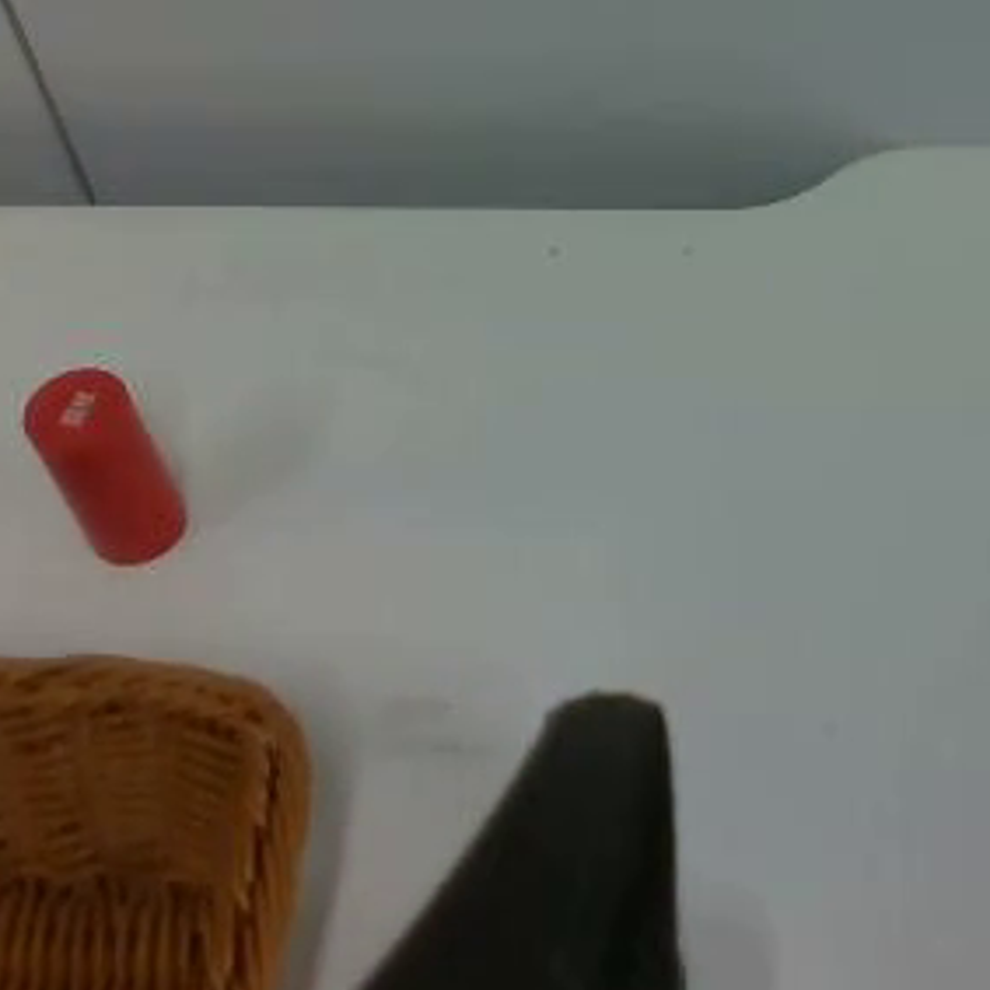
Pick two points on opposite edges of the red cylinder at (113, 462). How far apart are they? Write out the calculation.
Real size ≈ 2.6 cm
Edge pixels: (62, 488), (152, 443)
Size in the image = √((152 - 62)² + (488 - 443)²) = 101 px
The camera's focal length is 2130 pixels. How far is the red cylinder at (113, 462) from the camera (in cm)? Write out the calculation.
Distance from the camera = focal length × real size / size in the image = 2130 × 2.6 / 101 = 54.8 cm
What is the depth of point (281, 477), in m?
0.640
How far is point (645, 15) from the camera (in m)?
0.683
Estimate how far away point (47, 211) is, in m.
0.720
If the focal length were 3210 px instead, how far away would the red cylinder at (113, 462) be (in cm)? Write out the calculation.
Distance from the camera = focal length × real size / size in the image = 3210 × 2.6 / 101 = 82.6 cm
